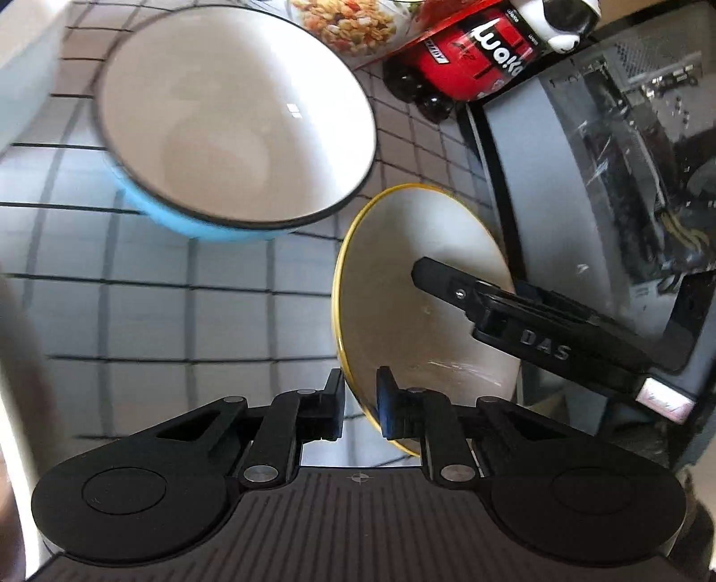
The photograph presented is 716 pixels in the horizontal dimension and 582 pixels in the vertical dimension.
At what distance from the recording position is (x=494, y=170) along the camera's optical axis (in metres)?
0.332

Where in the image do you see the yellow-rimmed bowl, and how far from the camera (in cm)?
(402, 278), 18.5 cm

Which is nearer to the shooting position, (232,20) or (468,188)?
(232,20)

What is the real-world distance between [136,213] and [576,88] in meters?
0.397

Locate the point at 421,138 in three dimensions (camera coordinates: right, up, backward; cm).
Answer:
(6.4, 16.1, -31.4)

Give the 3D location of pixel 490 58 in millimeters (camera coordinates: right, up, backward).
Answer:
(117, 210, -226)

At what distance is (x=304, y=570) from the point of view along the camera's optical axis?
0.037 metres

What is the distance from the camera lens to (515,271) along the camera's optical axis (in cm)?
31.0

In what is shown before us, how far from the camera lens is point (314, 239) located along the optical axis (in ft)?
0.716

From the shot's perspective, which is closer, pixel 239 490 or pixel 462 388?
pixel 239 490

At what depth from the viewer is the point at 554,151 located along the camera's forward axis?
10.94 inches

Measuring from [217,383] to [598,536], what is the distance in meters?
0.173

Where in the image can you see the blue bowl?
(233, 112)

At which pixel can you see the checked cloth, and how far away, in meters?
[179, 314], 0.160 meters

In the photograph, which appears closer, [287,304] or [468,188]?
[287,304]

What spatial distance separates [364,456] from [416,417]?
5.05 inches

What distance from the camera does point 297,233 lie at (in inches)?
8.31

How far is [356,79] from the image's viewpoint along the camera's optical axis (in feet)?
0.542

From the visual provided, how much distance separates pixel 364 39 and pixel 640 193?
0.264m

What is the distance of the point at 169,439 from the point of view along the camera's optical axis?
0.070m
